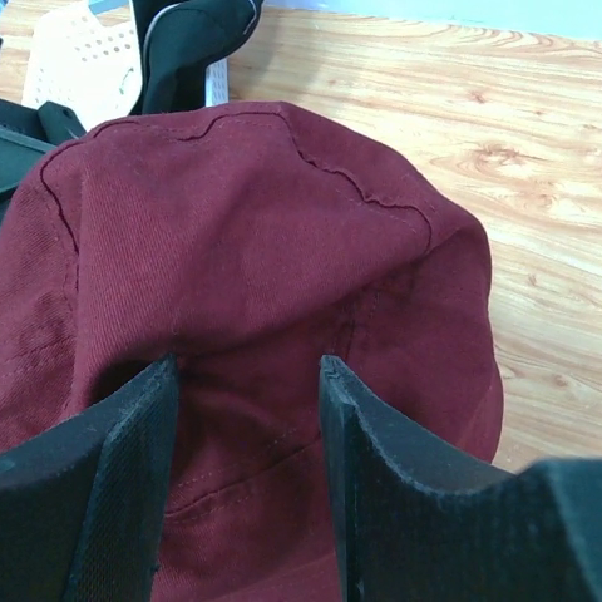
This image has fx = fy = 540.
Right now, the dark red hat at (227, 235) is four centimetres from the gripper tips.
